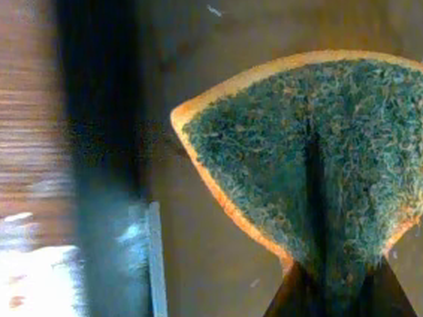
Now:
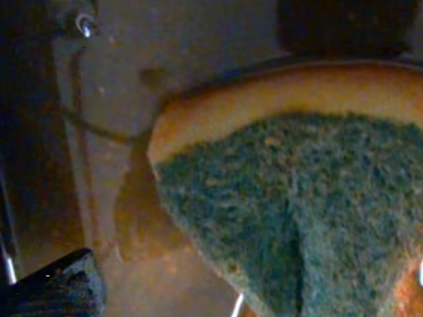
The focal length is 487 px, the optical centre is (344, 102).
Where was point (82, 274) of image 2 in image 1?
on the gripper
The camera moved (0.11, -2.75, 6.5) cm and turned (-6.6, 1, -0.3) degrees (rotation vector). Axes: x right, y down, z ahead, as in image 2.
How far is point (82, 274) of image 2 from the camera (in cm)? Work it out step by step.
Same point in image 1: it moves with the camera, so can't triangulate
Depth by eye ≈ 8.8 cm
